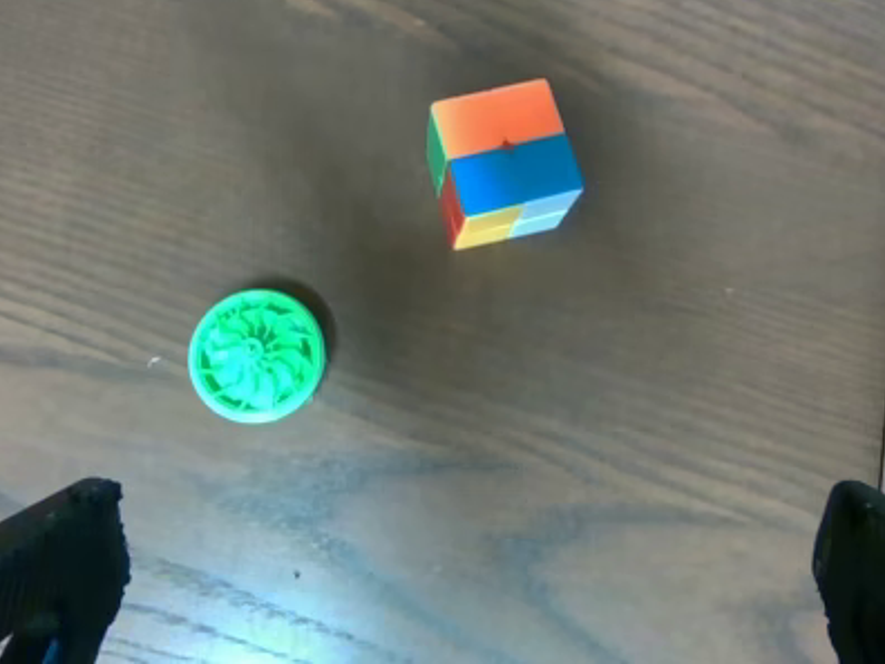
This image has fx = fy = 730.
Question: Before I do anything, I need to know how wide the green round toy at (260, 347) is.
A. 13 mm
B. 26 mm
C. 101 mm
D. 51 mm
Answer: D. 51 mm

